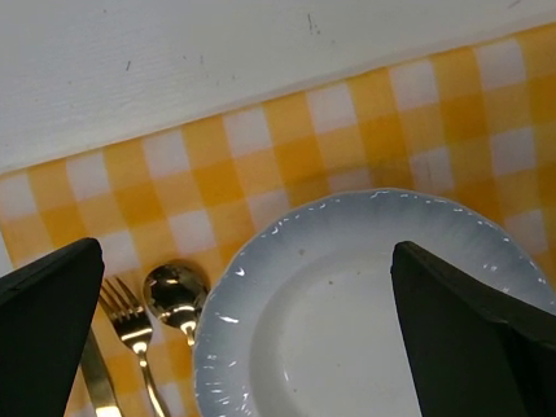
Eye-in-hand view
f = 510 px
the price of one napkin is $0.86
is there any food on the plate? no, the part of the plate you can see is empty.
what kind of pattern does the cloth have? it has a yellow-orange and white checked pattern.
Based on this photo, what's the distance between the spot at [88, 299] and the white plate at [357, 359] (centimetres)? They're about 21 cm apart.
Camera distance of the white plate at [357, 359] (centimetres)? Around 32 cm.
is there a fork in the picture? yes, there's a fork near the lower left.
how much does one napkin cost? one napkin costs $0.86.
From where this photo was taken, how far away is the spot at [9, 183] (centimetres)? 31 cm.
